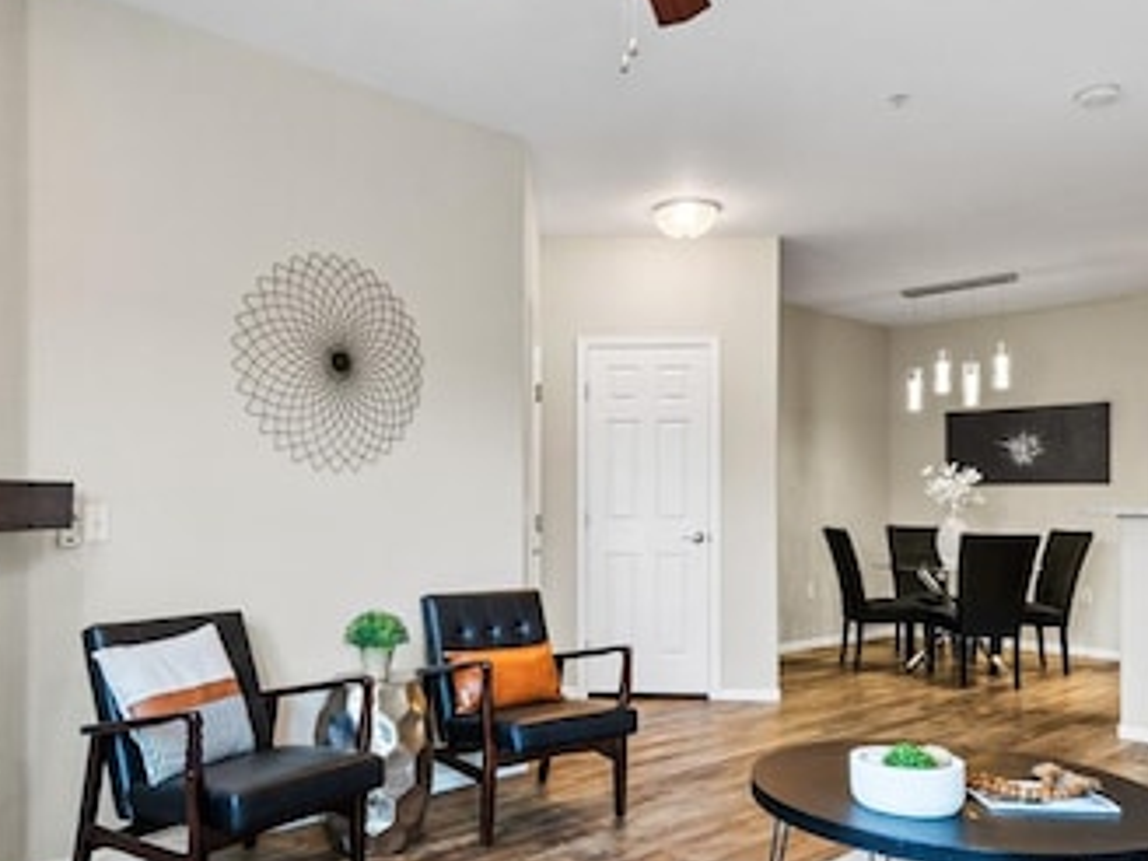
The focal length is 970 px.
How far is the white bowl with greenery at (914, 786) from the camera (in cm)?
222.3
